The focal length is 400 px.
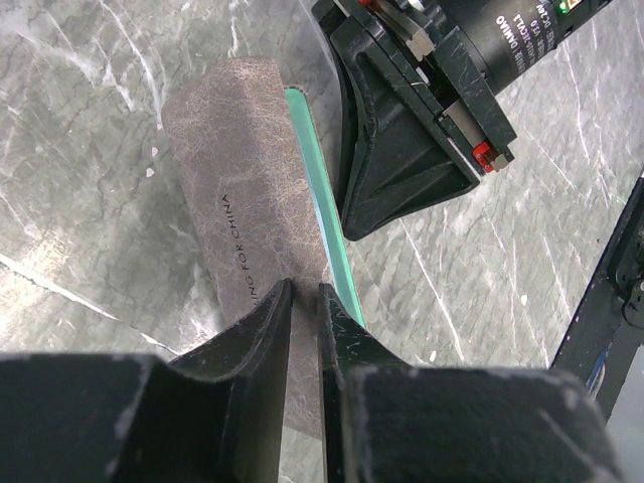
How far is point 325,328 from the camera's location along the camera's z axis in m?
0.097

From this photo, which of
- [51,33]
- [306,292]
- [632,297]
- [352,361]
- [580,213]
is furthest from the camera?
[632,297]

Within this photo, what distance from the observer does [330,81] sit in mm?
238

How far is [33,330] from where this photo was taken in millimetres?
178

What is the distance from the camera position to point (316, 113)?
0.236m

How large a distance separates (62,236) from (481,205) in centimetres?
27.5

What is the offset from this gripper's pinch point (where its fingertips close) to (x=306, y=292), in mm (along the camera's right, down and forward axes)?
(0, 1, 2)

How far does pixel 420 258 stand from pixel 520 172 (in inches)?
4.90

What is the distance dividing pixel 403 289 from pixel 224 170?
0.166 m

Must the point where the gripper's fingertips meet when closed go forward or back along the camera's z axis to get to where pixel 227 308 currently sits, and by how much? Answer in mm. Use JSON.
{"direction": "forward", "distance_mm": 34}

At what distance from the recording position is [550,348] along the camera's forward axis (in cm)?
35.7

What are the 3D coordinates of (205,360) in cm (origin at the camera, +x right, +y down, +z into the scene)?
(-2.2, 2.2, 7.5)

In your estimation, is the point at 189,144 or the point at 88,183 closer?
the point at 189,144

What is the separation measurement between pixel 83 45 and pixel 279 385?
178 millimetres

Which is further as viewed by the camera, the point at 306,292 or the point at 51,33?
the point at 51,33

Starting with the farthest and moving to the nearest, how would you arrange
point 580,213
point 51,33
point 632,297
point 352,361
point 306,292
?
point 632,297 → point 580,213 → point 51,33 → point 306,292 → point 352,361

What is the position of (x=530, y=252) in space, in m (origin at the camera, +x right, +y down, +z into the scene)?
(0.180, 0.007, 0.335)

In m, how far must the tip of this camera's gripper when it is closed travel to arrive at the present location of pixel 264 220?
0.031

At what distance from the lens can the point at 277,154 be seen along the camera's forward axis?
0.143 metres

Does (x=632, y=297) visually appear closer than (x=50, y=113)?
No

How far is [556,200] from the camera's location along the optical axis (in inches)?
13.66

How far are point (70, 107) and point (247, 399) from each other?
17.8 centimetres

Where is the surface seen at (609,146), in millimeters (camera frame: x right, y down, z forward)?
(281, -95, 379)

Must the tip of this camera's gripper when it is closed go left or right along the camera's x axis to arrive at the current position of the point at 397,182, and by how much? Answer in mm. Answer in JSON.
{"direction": "right", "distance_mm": 45}

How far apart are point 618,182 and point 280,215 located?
40.0 centimetres

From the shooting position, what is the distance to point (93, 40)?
18.2cm

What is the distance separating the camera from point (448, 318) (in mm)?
295
